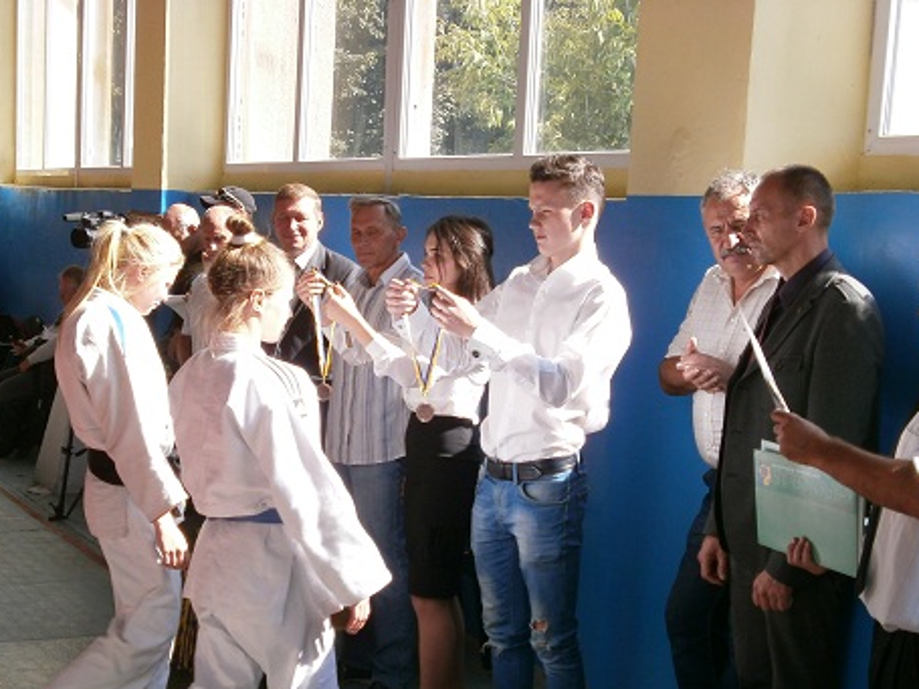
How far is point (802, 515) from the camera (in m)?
3.317
